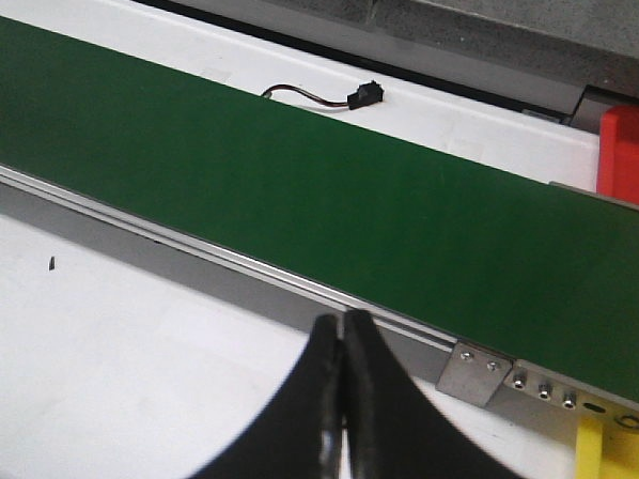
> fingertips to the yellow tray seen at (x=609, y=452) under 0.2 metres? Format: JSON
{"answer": false}
